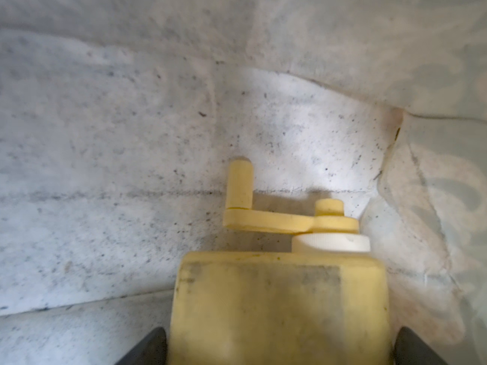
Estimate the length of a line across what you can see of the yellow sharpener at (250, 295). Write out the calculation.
Physical size ≈ 7.9 cm
Edges: (174, 295), (387, 295)
Size in the image = 387 − 174 = 213 px
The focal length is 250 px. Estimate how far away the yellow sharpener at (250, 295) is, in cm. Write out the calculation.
Distance = focal length × physical size / size in the image = 250 × 7.9 / 213 = 9.3 cm
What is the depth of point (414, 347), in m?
0.08
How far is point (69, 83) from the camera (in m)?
0.10
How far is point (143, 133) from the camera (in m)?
0.11
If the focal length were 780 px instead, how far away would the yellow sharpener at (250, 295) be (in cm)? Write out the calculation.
Distance = focal length × physical size / size in the image = 780 × 7.9 / 213 = 28.9 cm
